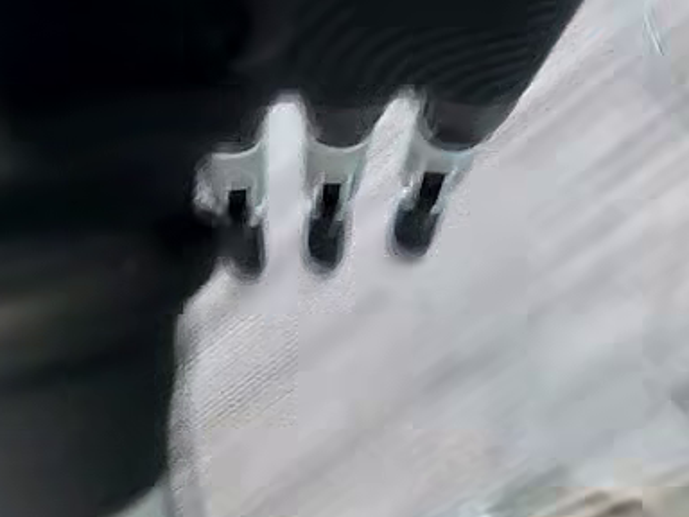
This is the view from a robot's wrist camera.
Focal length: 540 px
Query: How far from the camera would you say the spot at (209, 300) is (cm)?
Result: 72.1
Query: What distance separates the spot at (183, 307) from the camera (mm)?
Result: 72
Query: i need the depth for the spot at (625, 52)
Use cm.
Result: 62.8
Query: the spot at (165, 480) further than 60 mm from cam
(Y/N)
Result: Y
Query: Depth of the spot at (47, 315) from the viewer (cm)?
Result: 5.9
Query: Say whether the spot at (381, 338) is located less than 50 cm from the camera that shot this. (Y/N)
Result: N
